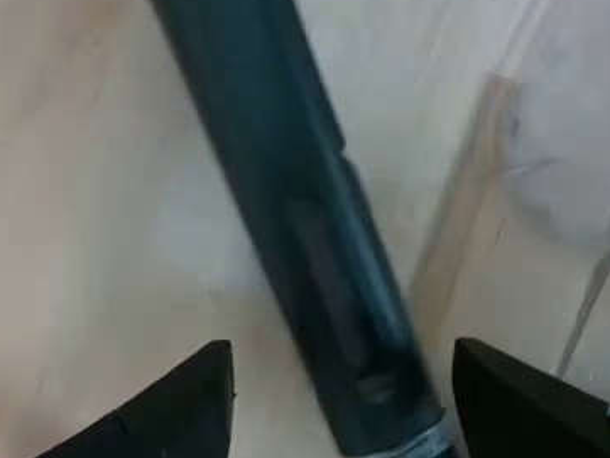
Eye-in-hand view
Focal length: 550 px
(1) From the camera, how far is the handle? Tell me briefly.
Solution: Estimated at 5 inches.
